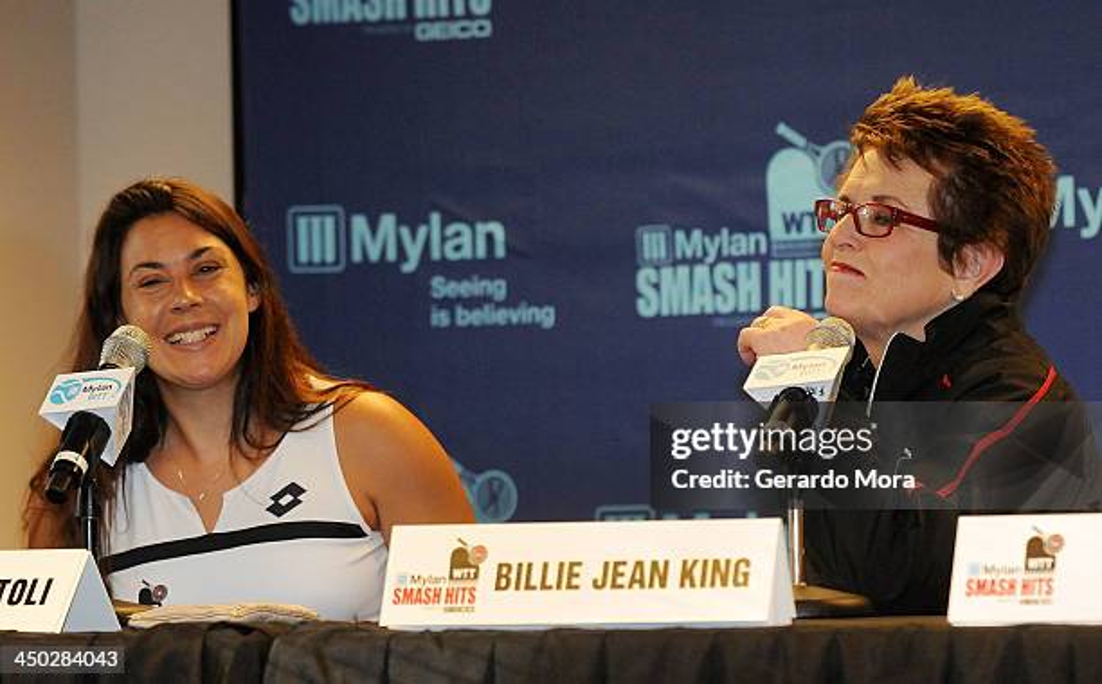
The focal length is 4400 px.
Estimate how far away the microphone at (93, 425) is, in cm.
489.0
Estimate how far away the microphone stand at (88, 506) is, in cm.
490.5
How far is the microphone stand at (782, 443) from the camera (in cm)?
471.4
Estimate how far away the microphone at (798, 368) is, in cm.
473.4
